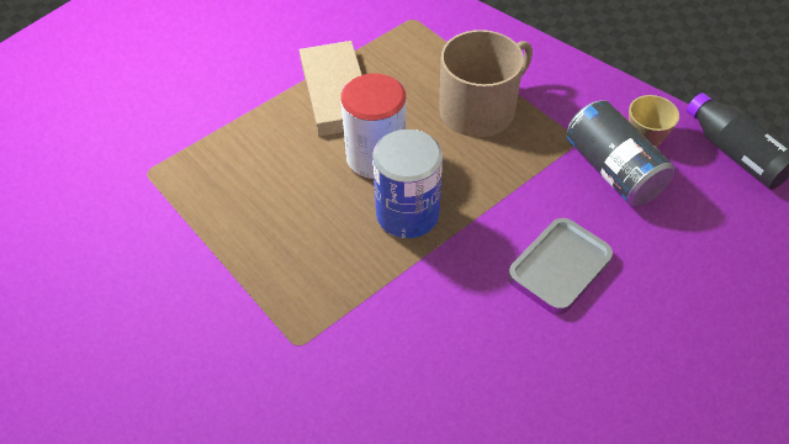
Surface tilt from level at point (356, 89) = 0°
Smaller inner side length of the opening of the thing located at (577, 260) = 2.6 inches
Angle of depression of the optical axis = 54°
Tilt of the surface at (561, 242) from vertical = 90°
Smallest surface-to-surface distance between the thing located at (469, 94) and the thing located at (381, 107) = 2.6 inches
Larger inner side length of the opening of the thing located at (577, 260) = 3.8 inches
